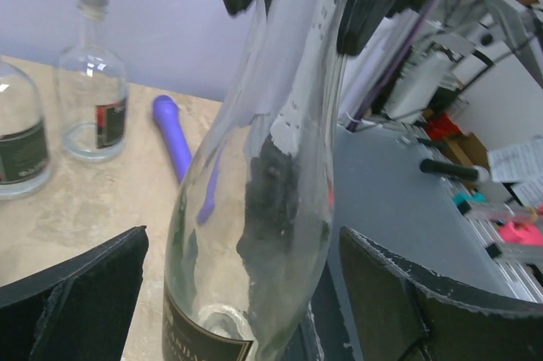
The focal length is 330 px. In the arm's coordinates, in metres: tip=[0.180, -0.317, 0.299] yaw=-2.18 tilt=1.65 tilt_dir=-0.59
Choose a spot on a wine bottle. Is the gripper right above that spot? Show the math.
Wine bottle: at (247, 249)
Spot straight below the gripper: (242, 235)
Gap right in the picture ≈ -0.001 m
Gap up in the picture ≈ -0.016 m
Picture right, in the arm's axes = (cos(yaw), sin(yaw)) = (cos(-2.18), sin(-2.18)) = (-0.572, -0.820)
Picture up, in the arm's axes = (-sin(yaw), cos(yaw)) = (0.820, -0.572)
Move = gap right × picture right + gap up × picture up = -0.001 × (-0.572, -0.820) + (-0.016) × (0.820, -0.572) = (-0.013, 0.010) m
New position = tip + move = (0.180, -0.317) + (-0.013, 0.010) = (0.167, -0.307) m
Length of the move = √((-0.013)² + 0.010²) = 0.016 m
Lined up (within 0.02 m)? 0.016 < 0.02, so yes
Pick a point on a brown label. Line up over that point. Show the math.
Brown label: at (189, 343)
Spot straight below the gripper: (242, 235)
Gap right in the picture ≈ -0.010 m
Gap up in the picture ≈ -0.025 m
Picture right, in the arm's axes = (cos(yaw), sin(yaw)) = (cos(-2.18), sin(-2.18)) = (-0.572, -0.820)
Picture up, in the arm's axes = (-sin(yaw), cos(yaw)) = (0.820, -0.572)
Move = gap right × picture right + gap up × picture up = -0.010 × (-0.572, -0.820) + (-0.025) × (0.820, -0.572) = (-0.015, 0.022) m
New position = tip + move = (0.180, -0.317) + (-0.015, 0.022) = (0.165, -0.295) m
Length of the move = √((-0.015)² + 0.022²) = 0.027 m
Lined up already (within 0.02 m)? 0.027 ≥ 0.02, so no
